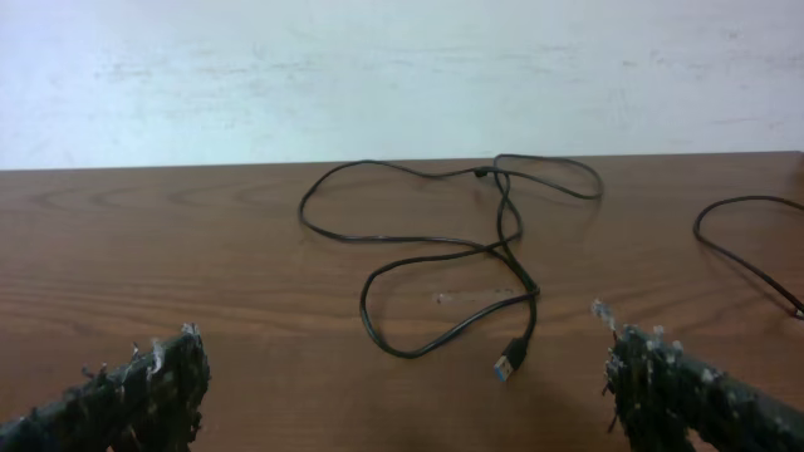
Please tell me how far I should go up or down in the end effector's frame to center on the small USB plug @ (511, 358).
136 mm down
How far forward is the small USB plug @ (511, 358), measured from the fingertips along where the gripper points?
152 mm
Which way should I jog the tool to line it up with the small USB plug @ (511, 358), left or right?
right
